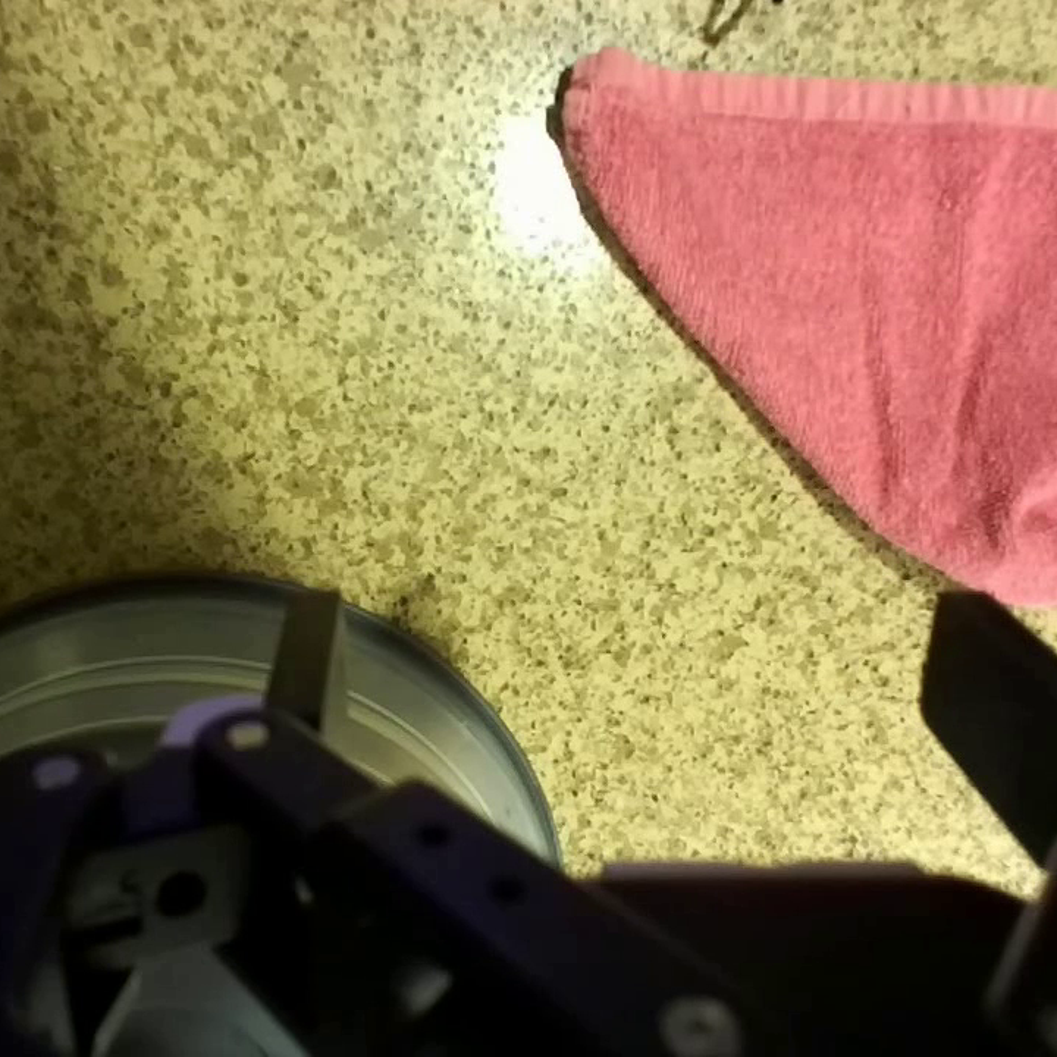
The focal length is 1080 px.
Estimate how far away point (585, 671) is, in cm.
37.3
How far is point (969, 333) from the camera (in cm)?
35.7
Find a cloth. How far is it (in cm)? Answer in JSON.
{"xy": [937, 309], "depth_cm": 35.4}
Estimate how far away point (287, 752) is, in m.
0.11
